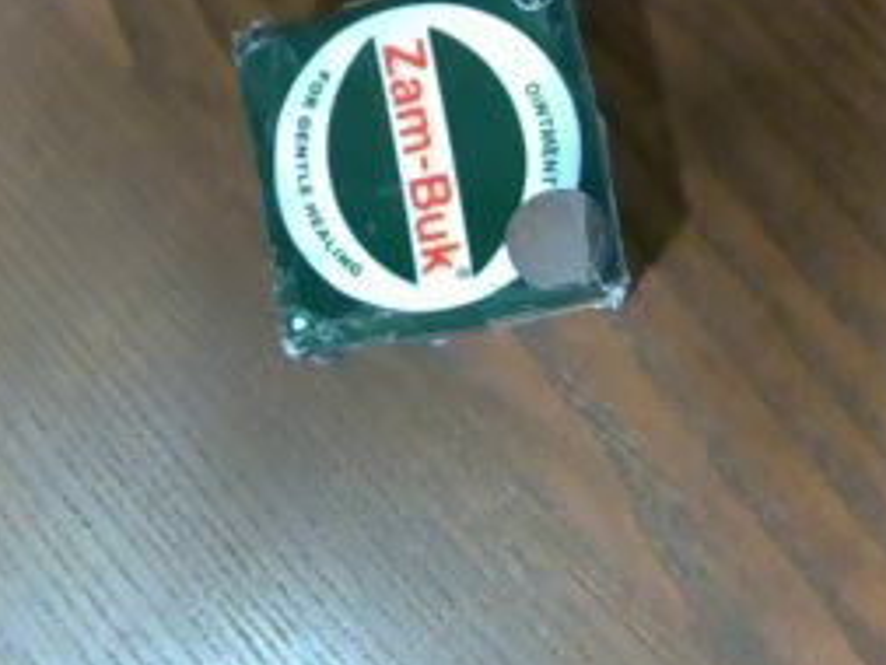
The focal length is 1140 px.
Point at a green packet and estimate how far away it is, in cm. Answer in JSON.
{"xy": [421, 96], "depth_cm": 20.6}
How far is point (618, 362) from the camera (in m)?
0.22
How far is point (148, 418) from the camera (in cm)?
24.4
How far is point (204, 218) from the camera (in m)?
0.24
